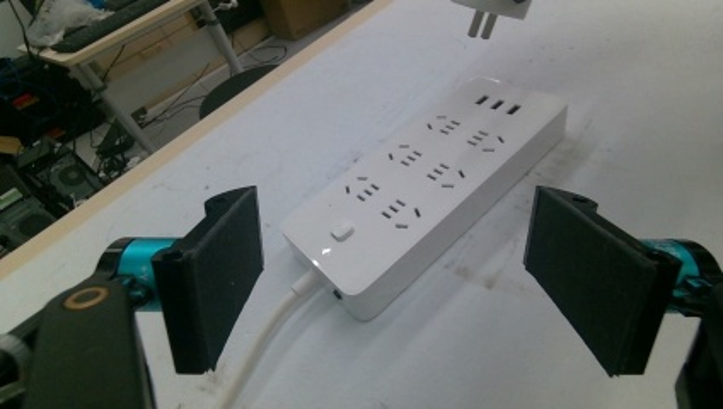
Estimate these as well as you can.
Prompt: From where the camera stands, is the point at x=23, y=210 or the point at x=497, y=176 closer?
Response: the point at x=497, y=176

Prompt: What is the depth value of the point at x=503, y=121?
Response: 269mm

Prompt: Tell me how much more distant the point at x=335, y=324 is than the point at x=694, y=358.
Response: 160mm

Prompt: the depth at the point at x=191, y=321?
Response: 71mm

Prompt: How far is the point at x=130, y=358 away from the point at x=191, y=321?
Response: 21mm

